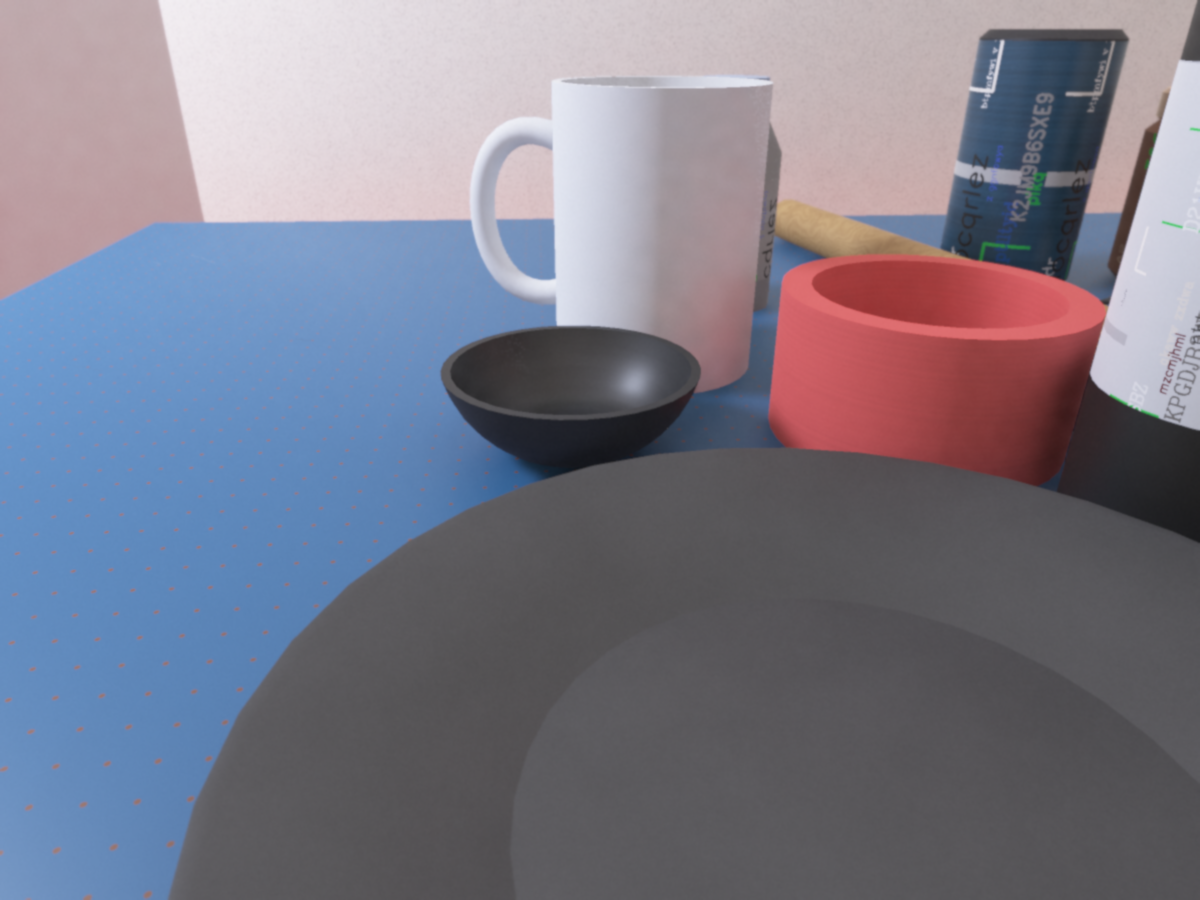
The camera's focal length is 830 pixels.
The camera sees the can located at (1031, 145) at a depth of 15.8 in.
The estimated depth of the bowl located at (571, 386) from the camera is 11.6 in.
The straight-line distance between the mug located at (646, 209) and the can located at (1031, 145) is 9.3 in.
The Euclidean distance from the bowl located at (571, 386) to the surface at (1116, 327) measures 6.4 in.
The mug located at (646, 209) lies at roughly 11.0 in from the camera.
